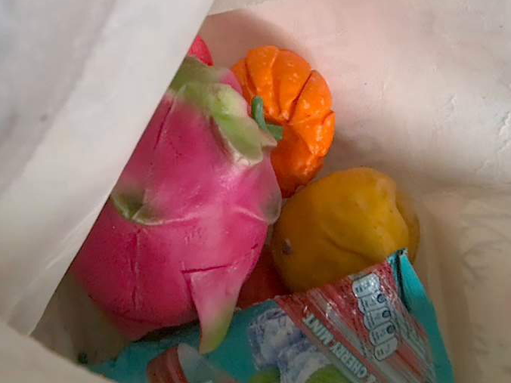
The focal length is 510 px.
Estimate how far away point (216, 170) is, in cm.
19.7
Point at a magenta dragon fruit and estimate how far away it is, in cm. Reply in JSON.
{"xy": [171, 250], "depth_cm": 20.2}
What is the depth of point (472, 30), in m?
0.229
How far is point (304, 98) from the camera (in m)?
0.237
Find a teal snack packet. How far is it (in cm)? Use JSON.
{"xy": [326, 373], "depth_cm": 21.8}
